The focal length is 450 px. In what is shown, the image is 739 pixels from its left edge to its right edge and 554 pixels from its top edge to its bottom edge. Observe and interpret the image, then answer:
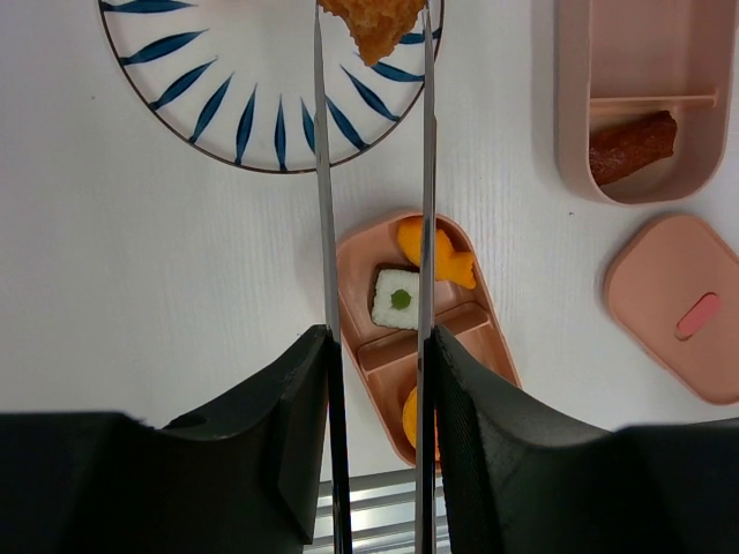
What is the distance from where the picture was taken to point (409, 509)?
15.12 inches

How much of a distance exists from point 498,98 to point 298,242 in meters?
0.173

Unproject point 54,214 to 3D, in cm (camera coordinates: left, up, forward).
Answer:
(21.1, 4.2, 29.3)

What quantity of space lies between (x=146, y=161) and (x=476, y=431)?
29.2 centimetres

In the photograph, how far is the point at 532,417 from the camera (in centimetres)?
7.7

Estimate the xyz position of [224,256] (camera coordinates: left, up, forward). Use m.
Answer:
(0.105, 0.015, 0.314)

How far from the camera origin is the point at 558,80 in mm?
314

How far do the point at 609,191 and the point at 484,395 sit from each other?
300 millimetres

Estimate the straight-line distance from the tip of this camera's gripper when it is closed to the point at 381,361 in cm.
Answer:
17.1

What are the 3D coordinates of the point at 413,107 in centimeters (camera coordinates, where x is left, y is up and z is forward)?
(-2.6, 11.7, 30.9)

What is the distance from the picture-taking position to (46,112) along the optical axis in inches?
10.95

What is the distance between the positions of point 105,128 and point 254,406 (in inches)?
10.96

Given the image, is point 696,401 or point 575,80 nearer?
point 575,80

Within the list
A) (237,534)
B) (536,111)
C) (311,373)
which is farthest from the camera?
(536,111)

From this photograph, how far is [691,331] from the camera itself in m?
0.374

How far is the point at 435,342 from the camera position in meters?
0.133

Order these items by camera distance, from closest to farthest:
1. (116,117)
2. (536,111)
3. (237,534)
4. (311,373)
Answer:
(237,534), (311,373), (116,117), (536,111)

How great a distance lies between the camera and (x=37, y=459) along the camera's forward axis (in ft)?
0.107

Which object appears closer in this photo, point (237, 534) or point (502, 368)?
point (237, 534)

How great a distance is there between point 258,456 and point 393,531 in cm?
37.7

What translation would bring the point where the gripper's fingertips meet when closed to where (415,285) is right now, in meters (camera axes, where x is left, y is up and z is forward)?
(-0.026, 0.014, 0.161)

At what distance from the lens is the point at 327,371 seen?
131mm

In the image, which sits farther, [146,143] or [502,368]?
[502,368]

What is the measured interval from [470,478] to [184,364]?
0.296 meters

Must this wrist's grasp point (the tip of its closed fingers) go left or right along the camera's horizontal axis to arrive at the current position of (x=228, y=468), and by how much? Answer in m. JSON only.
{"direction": "left", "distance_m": 0.018}

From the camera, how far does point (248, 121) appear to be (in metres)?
0.288

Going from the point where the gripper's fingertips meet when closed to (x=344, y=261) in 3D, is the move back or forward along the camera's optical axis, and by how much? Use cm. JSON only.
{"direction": "forward", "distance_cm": 17.3}
